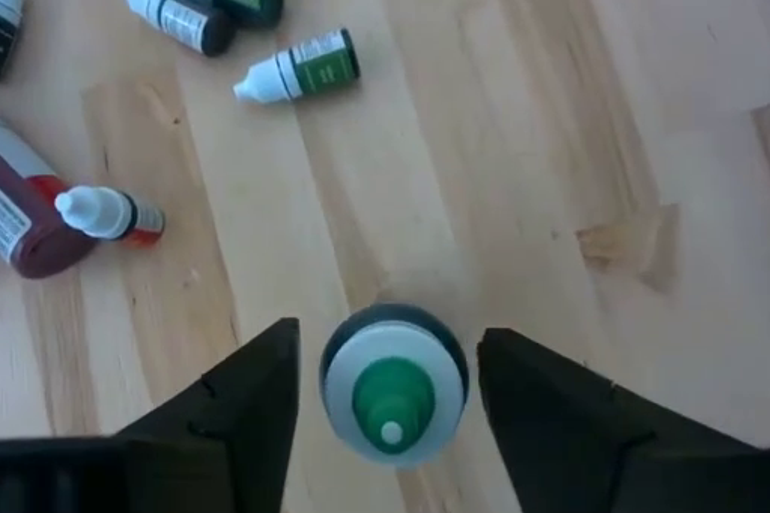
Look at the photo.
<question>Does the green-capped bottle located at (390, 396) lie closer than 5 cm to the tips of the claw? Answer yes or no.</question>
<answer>Yes.</answer>
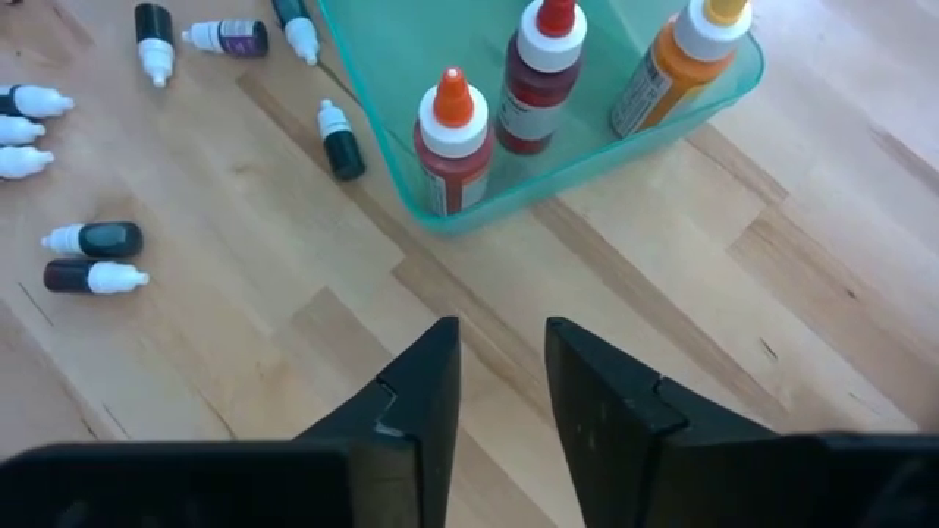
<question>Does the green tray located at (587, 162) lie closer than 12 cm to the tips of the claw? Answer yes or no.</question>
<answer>No.</answer>
